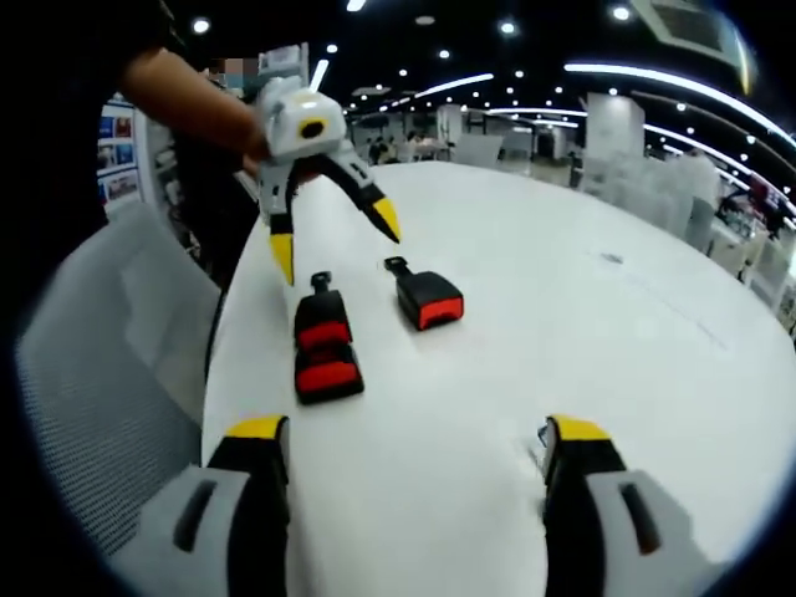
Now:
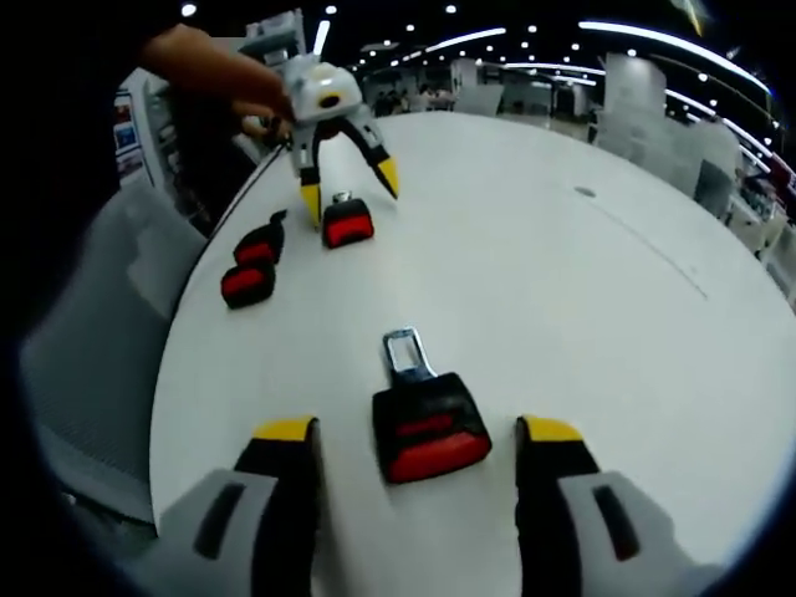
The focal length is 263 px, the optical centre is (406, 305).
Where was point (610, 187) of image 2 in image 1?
[623, 247]
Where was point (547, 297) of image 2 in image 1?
[621, 372]
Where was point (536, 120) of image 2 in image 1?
[517, 165]
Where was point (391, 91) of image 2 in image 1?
[378, 137]
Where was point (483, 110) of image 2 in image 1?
[480, 161]
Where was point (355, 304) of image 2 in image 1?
[475, 398]
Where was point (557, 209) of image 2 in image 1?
[597, 280]
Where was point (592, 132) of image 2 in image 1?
[576, 177]
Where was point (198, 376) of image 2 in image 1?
hidden
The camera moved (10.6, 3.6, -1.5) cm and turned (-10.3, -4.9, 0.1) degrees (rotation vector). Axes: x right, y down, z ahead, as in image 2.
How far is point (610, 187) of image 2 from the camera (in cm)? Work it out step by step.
Same point in image 1: (623, 247)
Lens distortion: too large to triangulate
Depth by eye ≈ 36.2 cm
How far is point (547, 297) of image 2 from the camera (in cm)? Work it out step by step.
Same point in image 1: (621, 372)
Lens distortion: too large to triangulate
Depth by eye ≈ 18.3 cm
